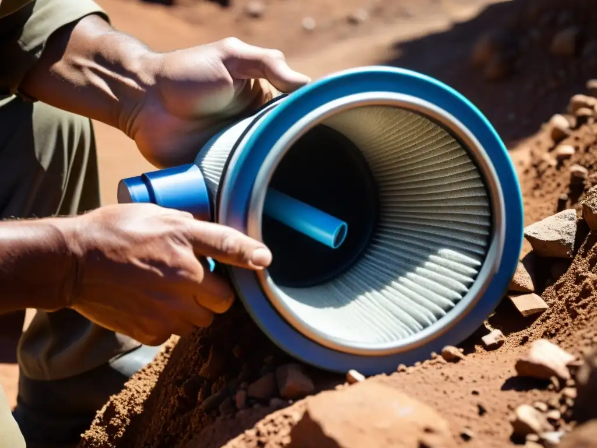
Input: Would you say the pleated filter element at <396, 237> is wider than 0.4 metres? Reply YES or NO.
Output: NO
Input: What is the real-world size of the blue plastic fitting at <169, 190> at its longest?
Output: 0.065 metres, roughly.
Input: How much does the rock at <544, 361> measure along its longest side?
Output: It comes to about 0.038 metres.
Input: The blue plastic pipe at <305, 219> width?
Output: That'd be about 0.020 metres.
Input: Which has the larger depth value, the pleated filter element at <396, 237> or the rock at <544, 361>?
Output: The pleated filter element is the more distant one.
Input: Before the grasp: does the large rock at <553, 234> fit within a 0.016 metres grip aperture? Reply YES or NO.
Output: NO
